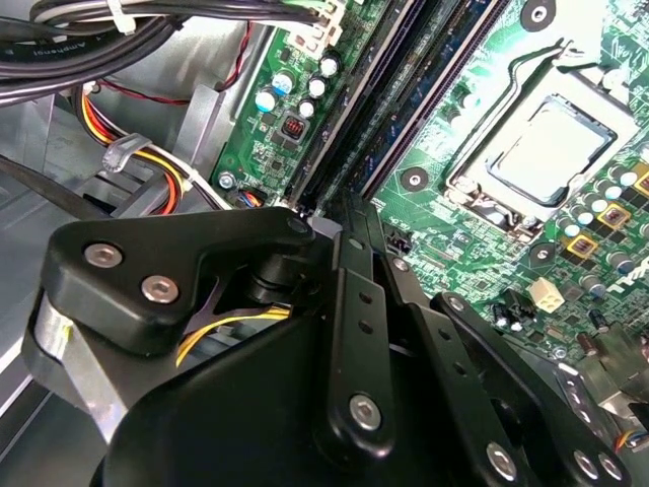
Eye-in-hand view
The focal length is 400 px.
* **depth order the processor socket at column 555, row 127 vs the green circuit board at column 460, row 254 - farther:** The green circuit board.
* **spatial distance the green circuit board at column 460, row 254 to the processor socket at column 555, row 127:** 0.070 metres.
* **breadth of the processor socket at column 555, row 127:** 0.052 metres.
